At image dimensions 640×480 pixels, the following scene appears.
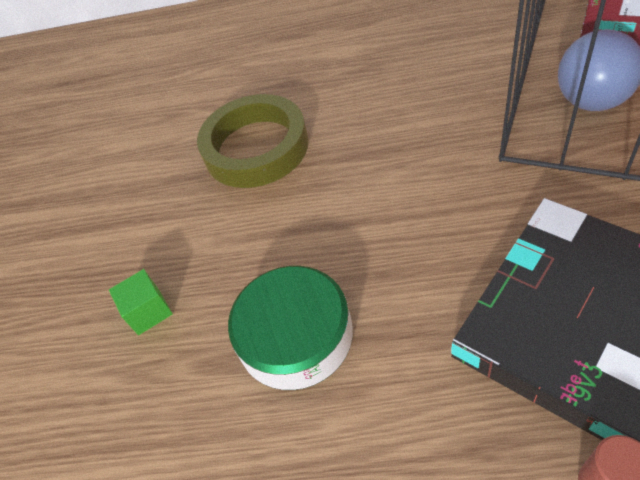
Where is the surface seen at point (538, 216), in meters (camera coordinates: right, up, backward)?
(0.161, 0.017, -0.409)

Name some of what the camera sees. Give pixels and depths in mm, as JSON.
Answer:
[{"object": "can", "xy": [291, 327], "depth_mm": 374}]

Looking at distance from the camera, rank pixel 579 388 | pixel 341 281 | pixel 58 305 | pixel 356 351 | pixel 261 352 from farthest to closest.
pixel 58 305, pixel 341 281, pixel 356 351, pixel 261 352, pixel 579 388

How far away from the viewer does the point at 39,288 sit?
1.566 feet

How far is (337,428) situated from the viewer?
14.31 inches

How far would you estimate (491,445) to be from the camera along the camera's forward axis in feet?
1.121

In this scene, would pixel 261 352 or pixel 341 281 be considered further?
pixel 341 281

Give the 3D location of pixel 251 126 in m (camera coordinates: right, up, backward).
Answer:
(-0.069, 0.115, -0.560)

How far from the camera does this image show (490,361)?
1.150 ft

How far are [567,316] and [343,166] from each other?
0.233m

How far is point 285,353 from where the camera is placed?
0.363m

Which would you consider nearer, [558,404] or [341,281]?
[558,404]

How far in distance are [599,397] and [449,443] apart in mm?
92

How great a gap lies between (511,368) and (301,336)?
13.4 centimetres

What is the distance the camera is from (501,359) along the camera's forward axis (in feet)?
1.145

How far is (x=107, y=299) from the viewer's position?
0.458 m

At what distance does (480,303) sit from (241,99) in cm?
31.4

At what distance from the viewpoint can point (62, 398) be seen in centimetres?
41.0
